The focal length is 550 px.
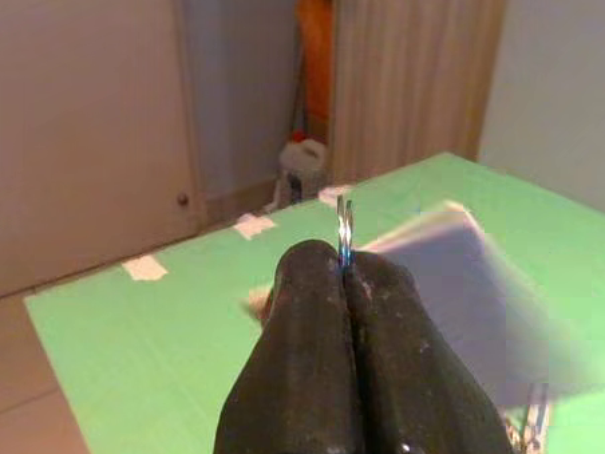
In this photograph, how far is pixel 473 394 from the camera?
0.208 feet

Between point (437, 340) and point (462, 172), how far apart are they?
729mm

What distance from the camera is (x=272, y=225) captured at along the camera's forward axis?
633mm

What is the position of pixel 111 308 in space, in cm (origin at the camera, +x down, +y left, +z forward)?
(7.6, 17.7, 50.0)

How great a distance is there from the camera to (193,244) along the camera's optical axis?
0.597m

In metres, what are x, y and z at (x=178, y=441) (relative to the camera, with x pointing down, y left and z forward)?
(0.148, 0.086, 0.372)

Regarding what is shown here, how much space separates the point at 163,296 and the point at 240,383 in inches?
18.45

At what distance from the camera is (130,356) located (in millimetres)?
445

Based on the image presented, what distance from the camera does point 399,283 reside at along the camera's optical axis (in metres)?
0.081

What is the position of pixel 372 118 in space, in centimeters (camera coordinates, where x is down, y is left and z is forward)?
(-21.7, -14.0, 109.7)

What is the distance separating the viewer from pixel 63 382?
420 millimetres

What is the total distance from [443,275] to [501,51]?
0.682 meters

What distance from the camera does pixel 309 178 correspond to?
1.332 meters

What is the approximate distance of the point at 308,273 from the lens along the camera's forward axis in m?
0.085

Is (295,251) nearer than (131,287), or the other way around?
(295,251)

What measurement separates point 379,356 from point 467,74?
0.913 m

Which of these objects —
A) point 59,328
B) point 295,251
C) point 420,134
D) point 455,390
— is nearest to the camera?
point 455,390

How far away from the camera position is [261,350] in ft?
0.225

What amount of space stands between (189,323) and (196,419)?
0.111 metres

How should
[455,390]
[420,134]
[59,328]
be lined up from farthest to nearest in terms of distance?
[420,134]
[59,328]
[455,390]

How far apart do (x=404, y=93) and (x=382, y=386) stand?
1003 mm

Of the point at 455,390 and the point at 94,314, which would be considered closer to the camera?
the point at 455,390
